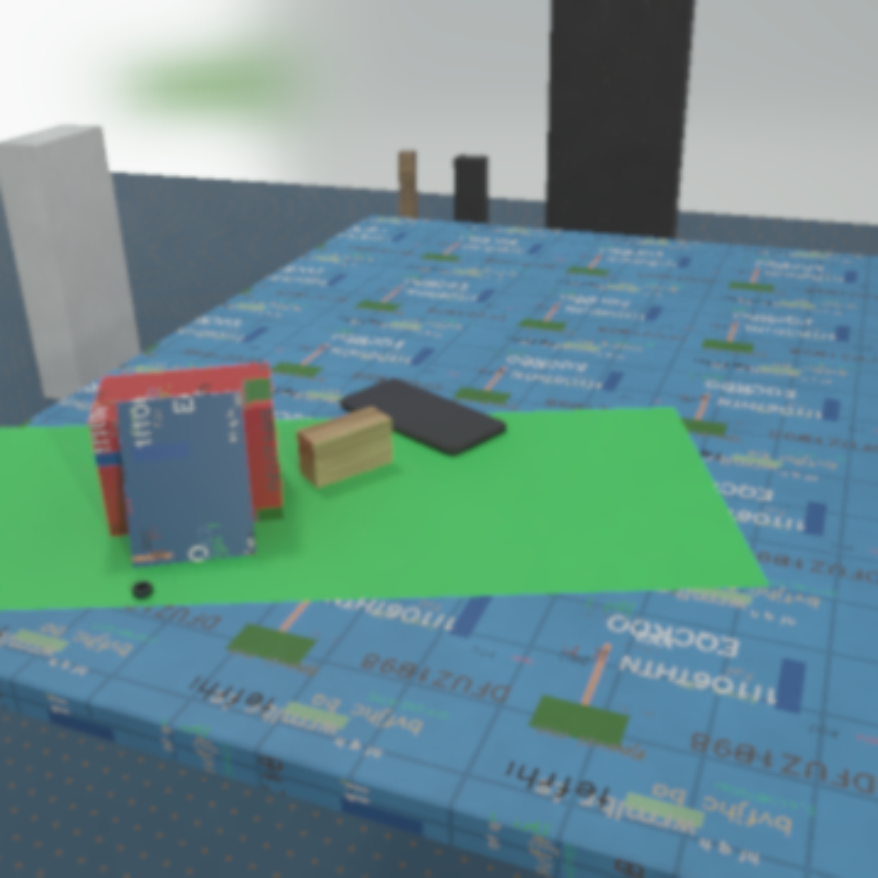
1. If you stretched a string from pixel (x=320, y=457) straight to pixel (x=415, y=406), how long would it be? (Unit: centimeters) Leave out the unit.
15
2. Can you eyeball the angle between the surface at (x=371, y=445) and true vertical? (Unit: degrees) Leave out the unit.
0
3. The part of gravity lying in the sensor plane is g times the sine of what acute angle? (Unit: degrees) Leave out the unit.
63
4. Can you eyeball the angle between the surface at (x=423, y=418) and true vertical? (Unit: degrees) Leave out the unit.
90
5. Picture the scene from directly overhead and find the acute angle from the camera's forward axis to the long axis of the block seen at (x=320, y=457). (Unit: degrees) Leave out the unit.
55
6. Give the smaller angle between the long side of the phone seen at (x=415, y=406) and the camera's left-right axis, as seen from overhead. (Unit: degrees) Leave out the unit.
45
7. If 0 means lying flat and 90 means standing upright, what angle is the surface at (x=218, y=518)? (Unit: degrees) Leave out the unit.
65
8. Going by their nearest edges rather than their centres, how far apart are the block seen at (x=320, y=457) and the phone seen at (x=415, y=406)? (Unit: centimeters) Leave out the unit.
3
